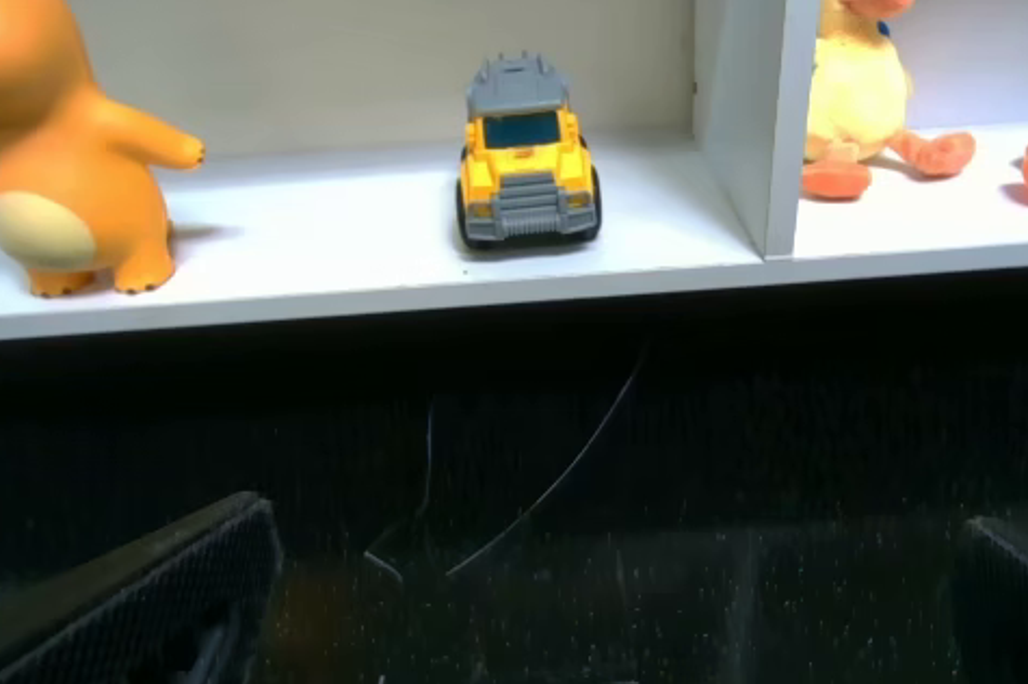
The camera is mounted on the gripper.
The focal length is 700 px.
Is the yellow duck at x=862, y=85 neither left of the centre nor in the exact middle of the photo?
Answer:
Yes.
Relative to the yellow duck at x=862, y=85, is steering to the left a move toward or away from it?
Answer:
Away from.
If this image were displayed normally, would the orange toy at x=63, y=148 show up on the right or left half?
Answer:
Left.
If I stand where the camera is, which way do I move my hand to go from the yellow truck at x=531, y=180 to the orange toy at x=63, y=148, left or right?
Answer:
Left.
